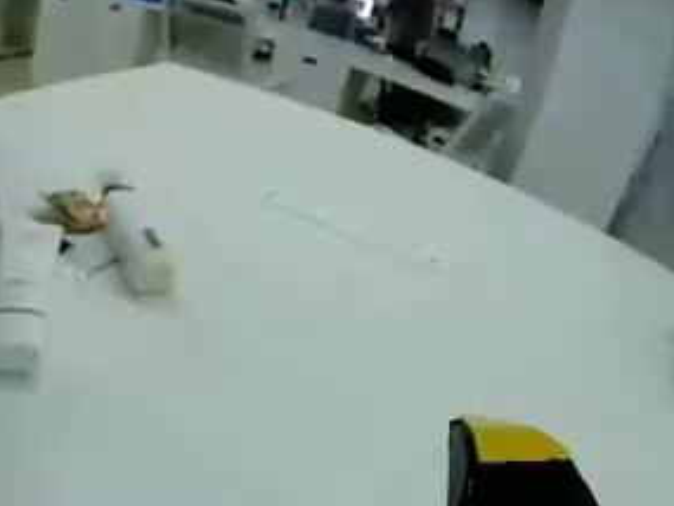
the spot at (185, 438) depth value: 11.6 in
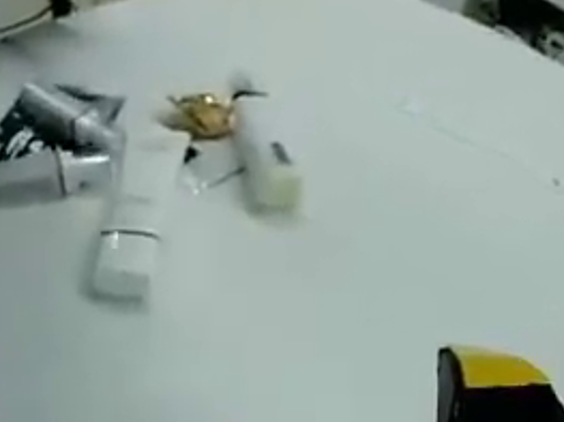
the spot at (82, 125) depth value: 14.5 in
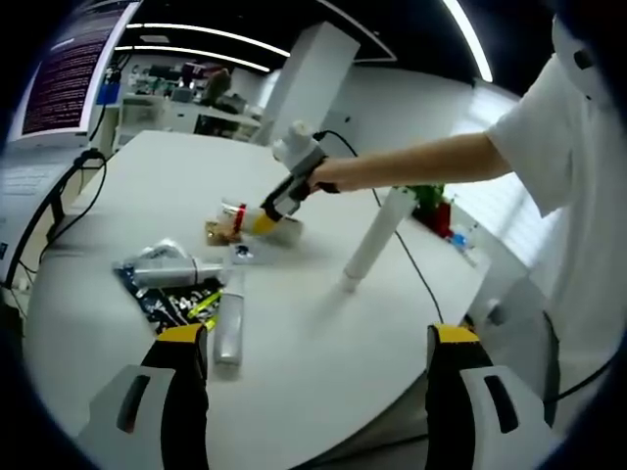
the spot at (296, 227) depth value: 15.9 in
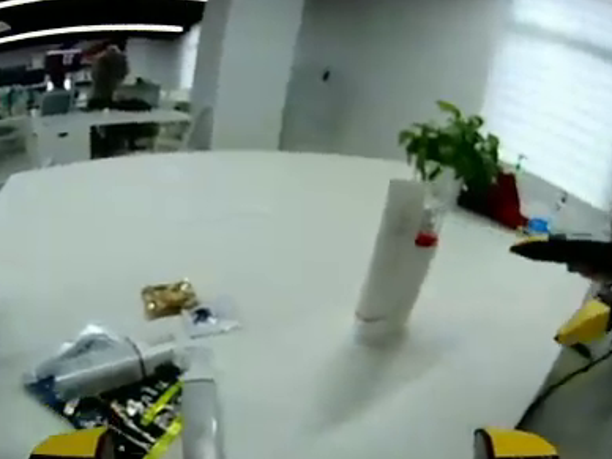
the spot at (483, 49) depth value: 85.6 in
